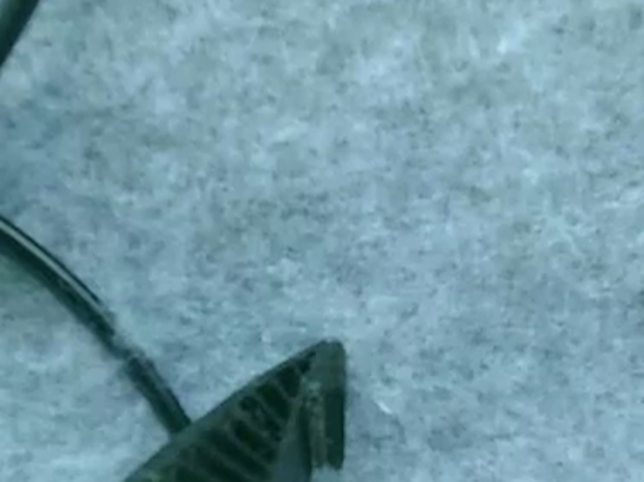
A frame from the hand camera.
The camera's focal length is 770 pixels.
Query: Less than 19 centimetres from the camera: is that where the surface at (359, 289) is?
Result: yes
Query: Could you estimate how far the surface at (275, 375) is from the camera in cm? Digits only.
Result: 10.9
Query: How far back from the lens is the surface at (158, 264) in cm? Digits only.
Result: 12.2
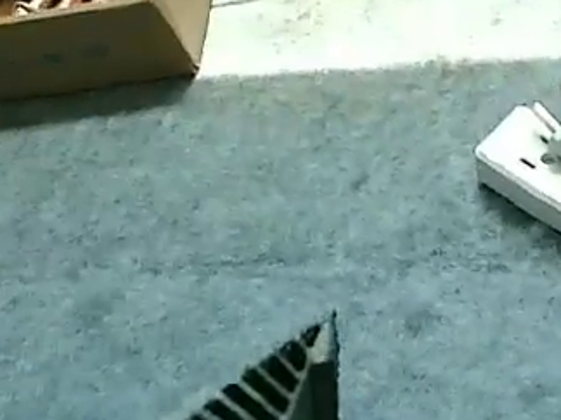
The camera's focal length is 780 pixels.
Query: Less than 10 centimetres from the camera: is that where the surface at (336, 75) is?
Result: no
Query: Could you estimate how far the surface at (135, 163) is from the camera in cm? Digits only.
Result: 38.0
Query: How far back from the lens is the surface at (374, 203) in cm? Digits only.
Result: 31.6
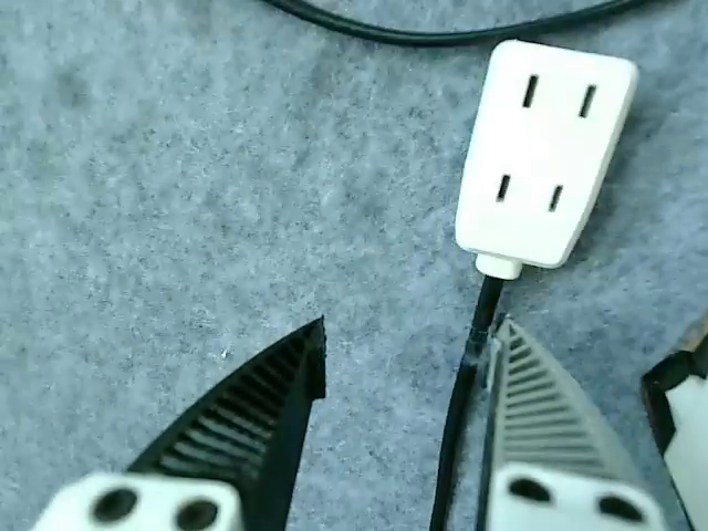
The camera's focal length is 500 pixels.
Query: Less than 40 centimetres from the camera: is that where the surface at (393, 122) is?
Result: yes
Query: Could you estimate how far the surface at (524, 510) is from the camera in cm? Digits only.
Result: 7.3
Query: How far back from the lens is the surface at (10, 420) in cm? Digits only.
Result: 27.4
